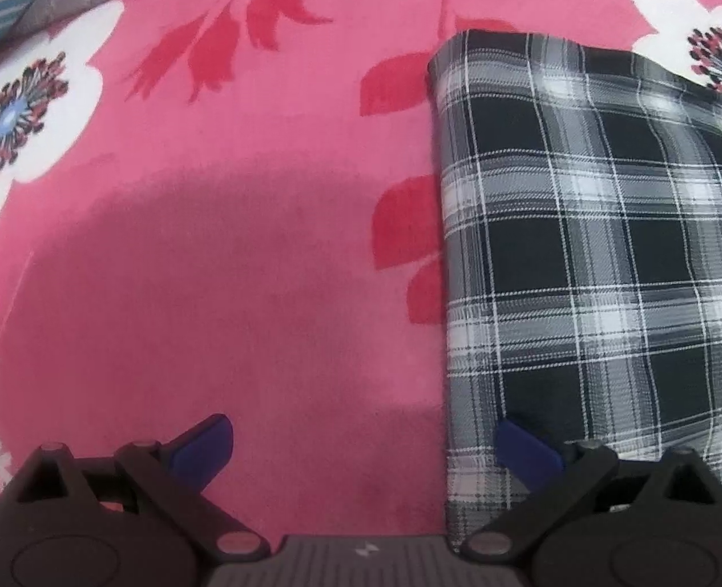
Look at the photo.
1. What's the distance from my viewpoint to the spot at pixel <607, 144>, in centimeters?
16.1 cm
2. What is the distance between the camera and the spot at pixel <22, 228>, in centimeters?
21.7 cm
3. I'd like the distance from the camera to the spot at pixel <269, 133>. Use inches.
8.3 in
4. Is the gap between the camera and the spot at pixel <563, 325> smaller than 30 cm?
Yes
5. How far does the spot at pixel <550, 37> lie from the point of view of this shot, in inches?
7.0 in
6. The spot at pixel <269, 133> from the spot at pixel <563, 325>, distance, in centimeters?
17.0 cm
